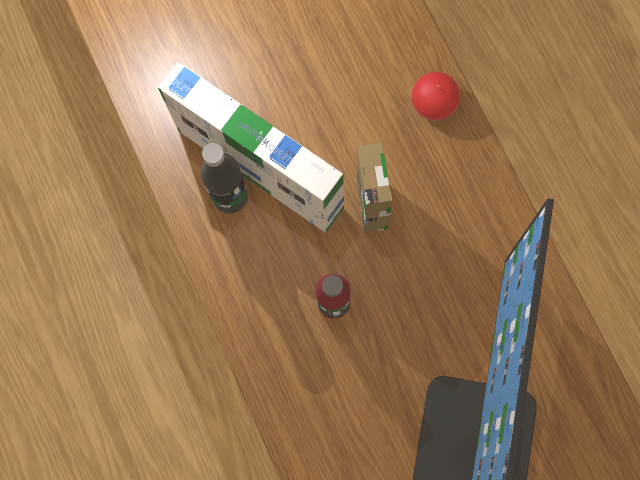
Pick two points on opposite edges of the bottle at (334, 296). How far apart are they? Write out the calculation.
Physical span: about 4.9 cm
Edges: (316, 296), (349, 296)
Span in the image = 349 - 316 = 33 px
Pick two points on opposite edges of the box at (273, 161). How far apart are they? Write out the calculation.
Physical span: about 33.8 cm
Edges: (161, 84), (342, 208)
Span in the image = sqrt((342 - 161)^2 + (208 - 84)^2) = 219 px
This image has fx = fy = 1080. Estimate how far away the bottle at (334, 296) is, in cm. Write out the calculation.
Depth = focal length * physical span / span in the image = 1080 * 4.9 / 33 = 160.4 cm
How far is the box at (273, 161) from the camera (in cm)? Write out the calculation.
Depth = focal length * physical span / span in the image = 1080 * 33.8 / 219 = 166.7 cm
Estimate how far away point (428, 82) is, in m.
1.72
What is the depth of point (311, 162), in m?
1.56
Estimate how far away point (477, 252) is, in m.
1.73
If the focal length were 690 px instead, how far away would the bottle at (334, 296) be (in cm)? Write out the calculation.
Depth = focal length * physical span / span in the image = 690 * 4.9 / 33 = 102.5 cm
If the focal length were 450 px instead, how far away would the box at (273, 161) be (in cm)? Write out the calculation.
Depth = focal length * physical span / span in the image = 450 * 33.8 / 219 = 69.5 cm
